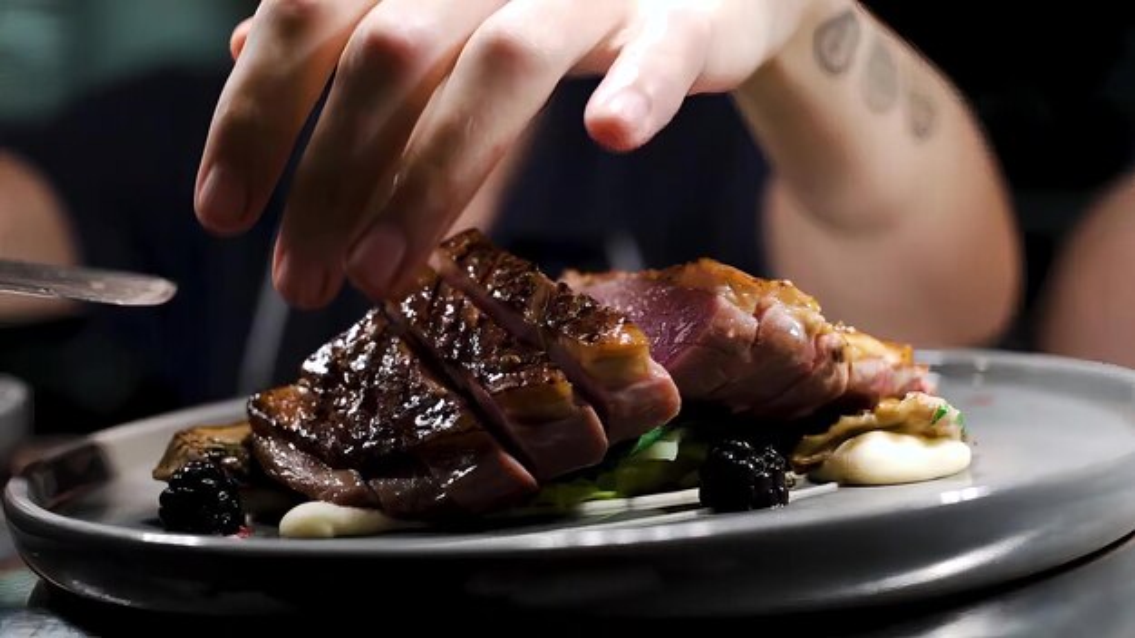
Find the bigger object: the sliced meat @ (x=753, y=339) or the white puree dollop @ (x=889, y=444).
sliced meat
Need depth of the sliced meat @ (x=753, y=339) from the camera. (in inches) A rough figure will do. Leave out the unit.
20
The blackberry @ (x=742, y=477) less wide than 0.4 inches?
no
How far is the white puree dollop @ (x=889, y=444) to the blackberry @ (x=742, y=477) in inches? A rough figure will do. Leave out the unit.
2
